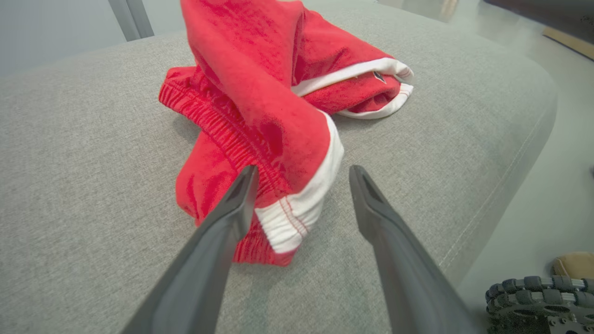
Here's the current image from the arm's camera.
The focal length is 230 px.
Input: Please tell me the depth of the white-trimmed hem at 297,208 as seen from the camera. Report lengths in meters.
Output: 0.104m
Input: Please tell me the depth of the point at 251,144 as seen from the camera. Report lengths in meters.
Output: 0.123m
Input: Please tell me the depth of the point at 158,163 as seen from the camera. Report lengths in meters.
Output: 0.162m
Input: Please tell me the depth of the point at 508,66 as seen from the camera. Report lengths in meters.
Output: 0.332m
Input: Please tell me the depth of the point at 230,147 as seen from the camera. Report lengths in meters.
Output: 0.127m
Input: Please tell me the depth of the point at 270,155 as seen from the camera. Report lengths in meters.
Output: 0.111m
